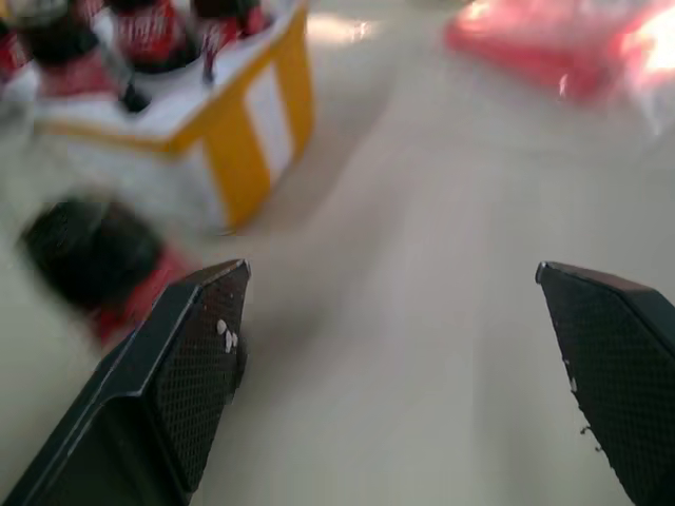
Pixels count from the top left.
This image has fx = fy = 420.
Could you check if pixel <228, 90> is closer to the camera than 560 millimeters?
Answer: yes
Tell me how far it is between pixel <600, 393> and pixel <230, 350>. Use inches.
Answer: About 2.8 inches apart.
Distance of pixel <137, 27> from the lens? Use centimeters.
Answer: The depth is 23.3 centimeters.
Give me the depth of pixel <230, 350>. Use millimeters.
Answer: Approximately 85 millimeters.
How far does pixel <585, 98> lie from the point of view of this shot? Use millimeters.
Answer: Around 310 millimeters.
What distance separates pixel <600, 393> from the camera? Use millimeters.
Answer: Looks like 75 millimeters.
